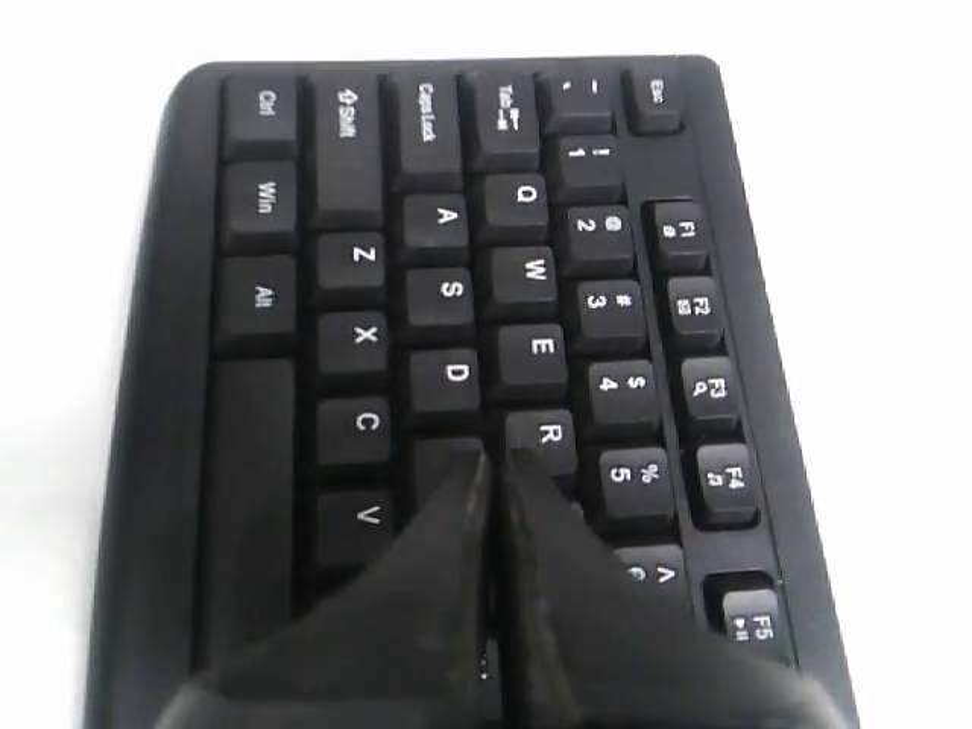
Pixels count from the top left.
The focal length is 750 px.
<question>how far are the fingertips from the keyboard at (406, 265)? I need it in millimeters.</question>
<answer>71 mm</answer>
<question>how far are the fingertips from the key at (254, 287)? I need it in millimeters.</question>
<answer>79 mm</answer>
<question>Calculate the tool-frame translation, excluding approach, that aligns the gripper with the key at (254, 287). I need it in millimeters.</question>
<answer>left by 51 mm, up by 26 mm</answer>
